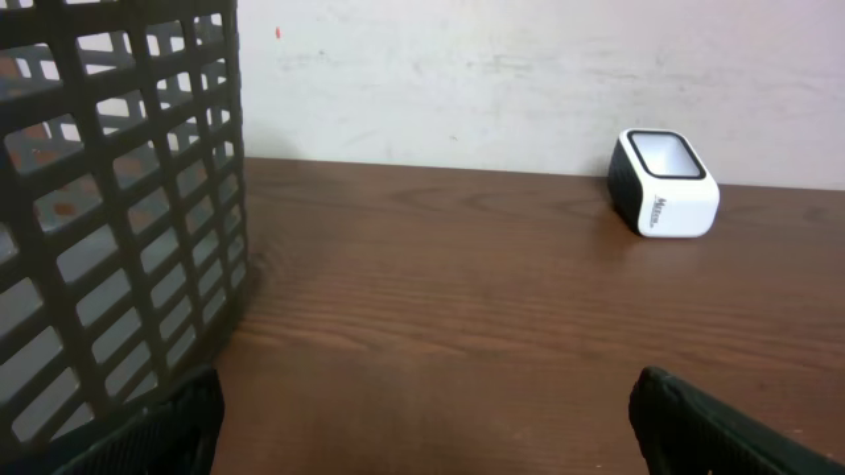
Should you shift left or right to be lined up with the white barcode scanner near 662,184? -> right
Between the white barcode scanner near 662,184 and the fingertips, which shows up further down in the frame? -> the fingertips
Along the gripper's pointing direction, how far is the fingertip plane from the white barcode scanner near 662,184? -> about 347 mm
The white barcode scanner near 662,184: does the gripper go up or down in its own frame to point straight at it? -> down
